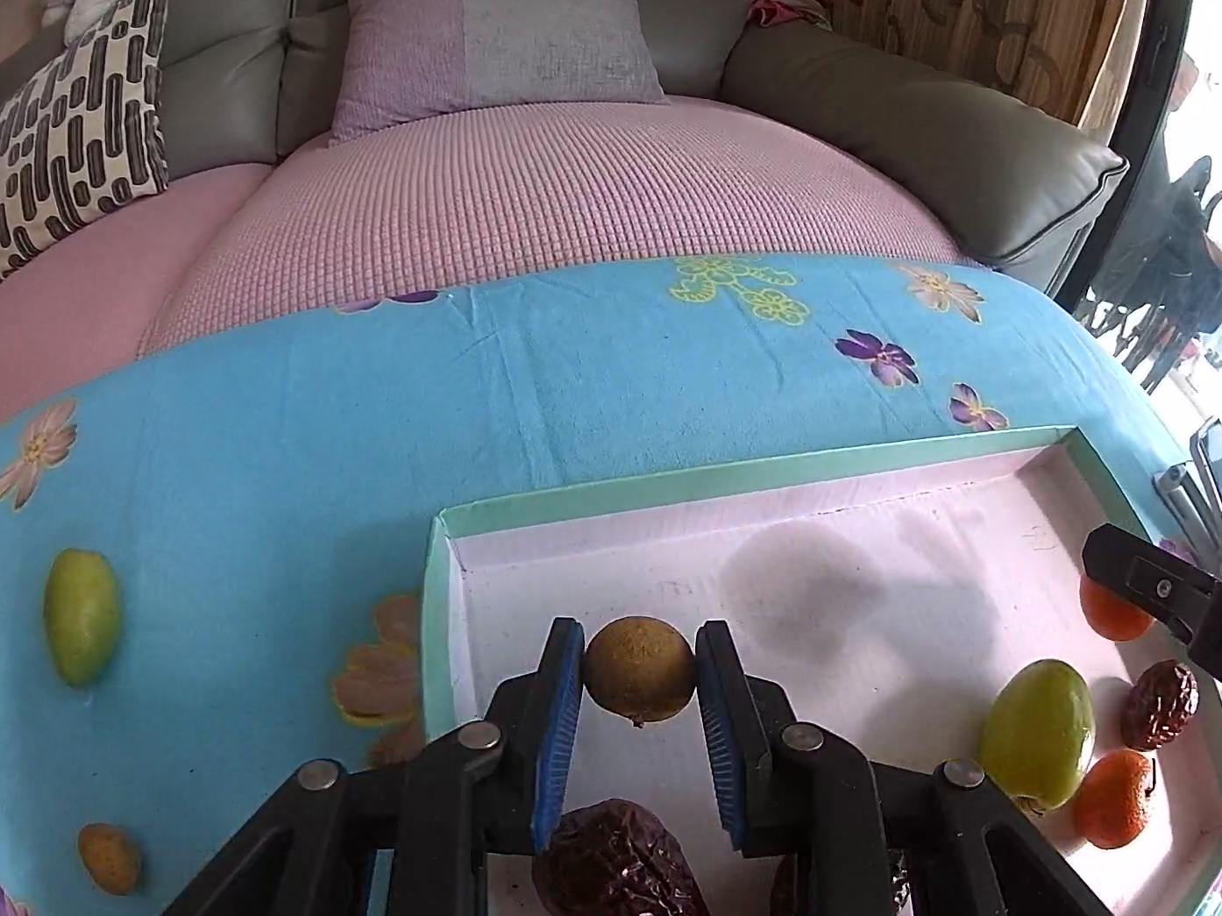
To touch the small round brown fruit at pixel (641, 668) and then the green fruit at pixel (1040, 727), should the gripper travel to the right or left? right
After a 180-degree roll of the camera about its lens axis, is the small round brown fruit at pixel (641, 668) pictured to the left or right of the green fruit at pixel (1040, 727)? right
